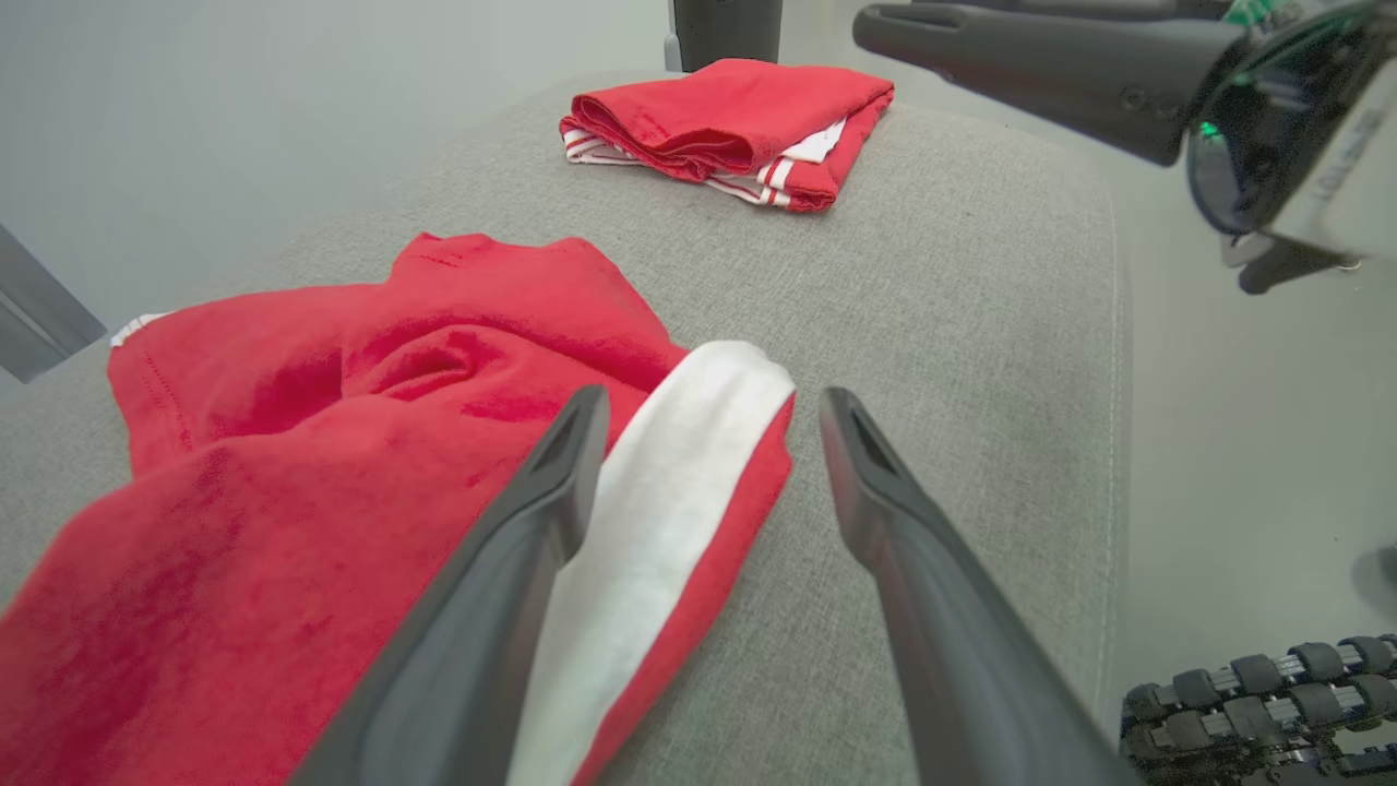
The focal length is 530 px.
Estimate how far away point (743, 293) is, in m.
0.256
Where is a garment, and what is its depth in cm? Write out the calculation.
Position in the image: (768, 138)
Edge pixels: (582, 93), (860, 147)
Size in the image = √((860 − 582)² + (147 − 93)²) = 283 px
Physical size ≈ 17.9 cm
Distance from the camera = focal length × physical size / size in the image = 530 × 17.9 / 283 = 33.5 cm
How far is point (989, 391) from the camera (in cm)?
22.9
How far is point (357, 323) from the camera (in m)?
0.169
